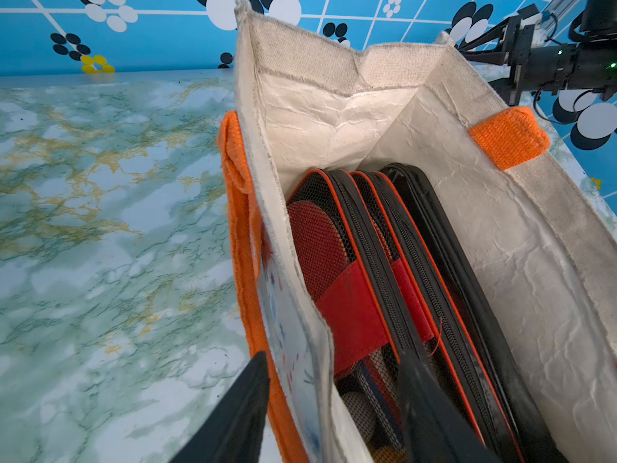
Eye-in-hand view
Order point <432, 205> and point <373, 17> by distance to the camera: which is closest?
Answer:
Point <432, 205>
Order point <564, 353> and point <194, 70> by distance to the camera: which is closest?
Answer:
Point <564, 353>
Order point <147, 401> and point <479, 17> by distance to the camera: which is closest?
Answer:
Point <147, 401>
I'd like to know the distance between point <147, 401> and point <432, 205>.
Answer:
0.328 m
